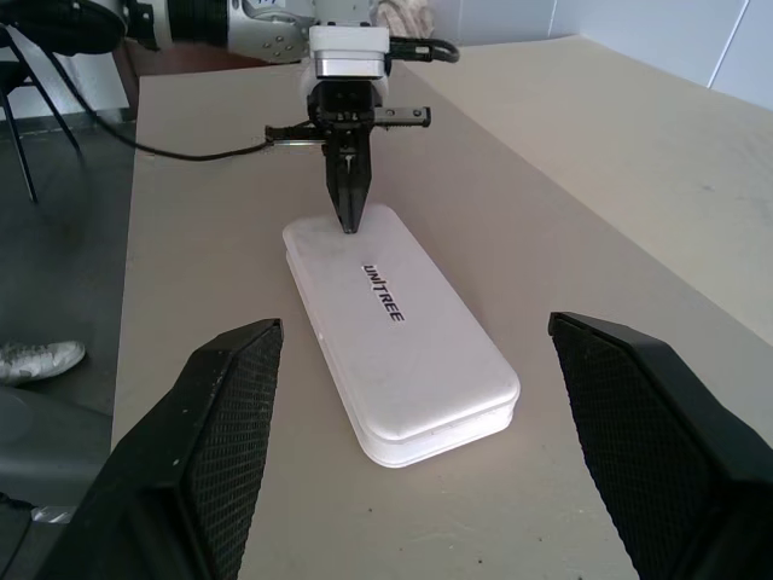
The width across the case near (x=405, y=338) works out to ninety millimetres.
